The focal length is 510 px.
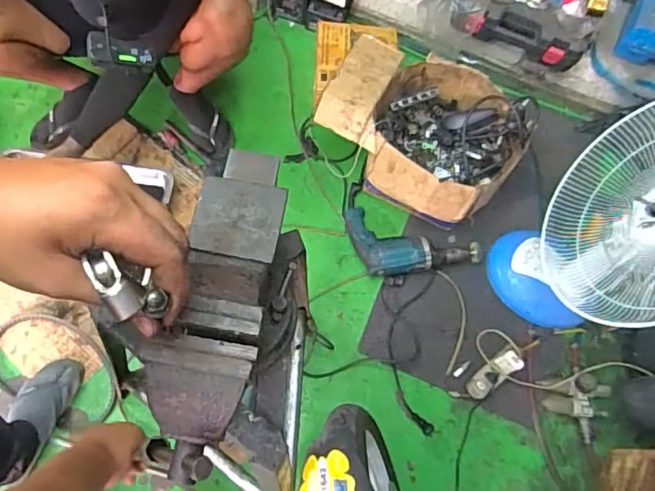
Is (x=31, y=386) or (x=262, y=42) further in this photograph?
(x=262, y=42)

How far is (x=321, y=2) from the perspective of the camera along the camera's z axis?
154.2cm

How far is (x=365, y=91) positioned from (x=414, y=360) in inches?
26.03

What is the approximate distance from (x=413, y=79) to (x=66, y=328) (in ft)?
3.480

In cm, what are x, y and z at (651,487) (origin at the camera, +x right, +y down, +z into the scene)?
(48.8, 36.7, 82.2)

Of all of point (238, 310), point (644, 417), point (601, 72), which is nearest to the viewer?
point (238, 310)

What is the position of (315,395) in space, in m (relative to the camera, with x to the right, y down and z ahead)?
(-0.029, 0.343, 1.175)

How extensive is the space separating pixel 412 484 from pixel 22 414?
2.759ft

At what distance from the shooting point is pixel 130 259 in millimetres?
253

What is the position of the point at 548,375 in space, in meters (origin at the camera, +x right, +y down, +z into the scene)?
(0.510, 0.303, 1.241)

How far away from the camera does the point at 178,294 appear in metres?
0.272

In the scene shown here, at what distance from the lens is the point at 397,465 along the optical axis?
1.162 meters

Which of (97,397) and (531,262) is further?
(531,262)

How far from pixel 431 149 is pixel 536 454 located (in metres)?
0.749

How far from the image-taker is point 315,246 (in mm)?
1318

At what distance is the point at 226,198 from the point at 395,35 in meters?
1.323

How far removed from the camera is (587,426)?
1207 mm

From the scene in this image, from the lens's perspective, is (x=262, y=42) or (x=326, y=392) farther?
(x=262, y=42)

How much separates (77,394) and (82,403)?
2.3 centimetres

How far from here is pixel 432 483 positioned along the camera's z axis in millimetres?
1137

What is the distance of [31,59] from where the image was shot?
3.672 ft

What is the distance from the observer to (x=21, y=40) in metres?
1.071

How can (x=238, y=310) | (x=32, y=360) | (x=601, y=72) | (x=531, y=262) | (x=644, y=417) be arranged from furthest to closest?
(x=601, y=72) > (x=531, y=262) > (x=32, y=360) > (x=644, y=417) > (x=238, y=310)
